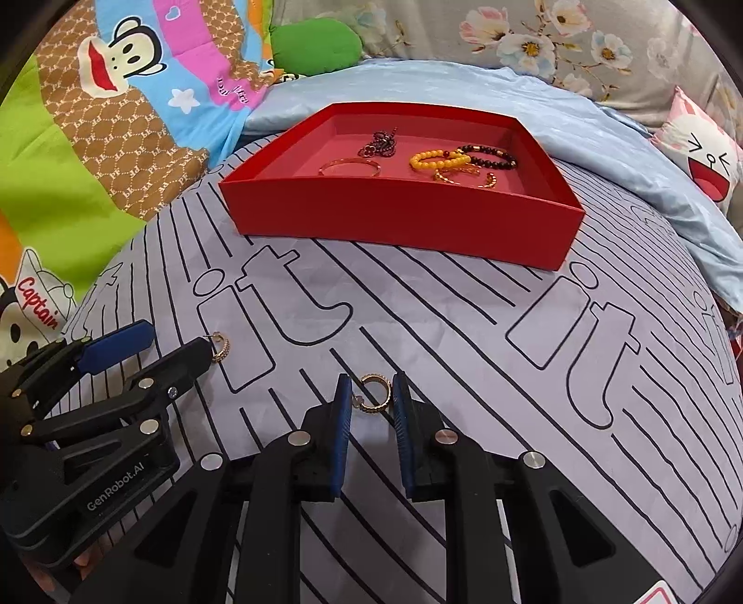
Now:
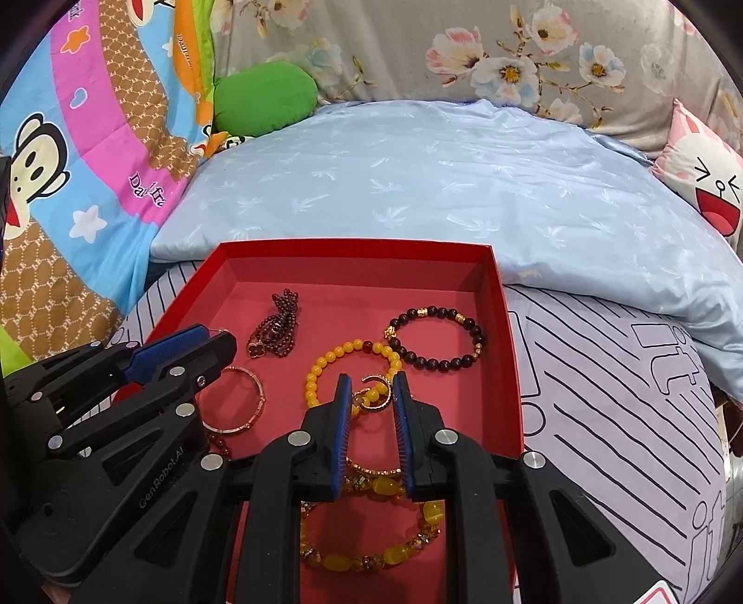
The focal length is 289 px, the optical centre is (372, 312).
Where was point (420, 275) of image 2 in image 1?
[472, 132]
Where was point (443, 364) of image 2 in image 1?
[494, 162]
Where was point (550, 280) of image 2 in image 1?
[553, 148]
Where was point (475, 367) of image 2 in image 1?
[513, 171]
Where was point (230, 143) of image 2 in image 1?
[286, 78]
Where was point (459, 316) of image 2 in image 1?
[498, 152]
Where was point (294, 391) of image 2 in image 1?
[401, 167]
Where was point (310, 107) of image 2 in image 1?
[356, 58]
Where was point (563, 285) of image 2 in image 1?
[561, 153]
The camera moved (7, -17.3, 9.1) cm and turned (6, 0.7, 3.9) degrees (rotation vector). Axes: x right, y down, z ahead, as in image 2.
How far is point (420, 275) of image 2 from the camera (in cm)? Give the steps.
In image 1: (472, 132)
Lens distortion: too large to triangulate
Estimated depth ≈ 22.9 cm
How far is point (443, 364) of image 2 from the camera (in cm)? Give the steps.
In image 1: (494, 162)
Lens distortion: too large to triangulate
Estimated depth ≈ 18.2 cm
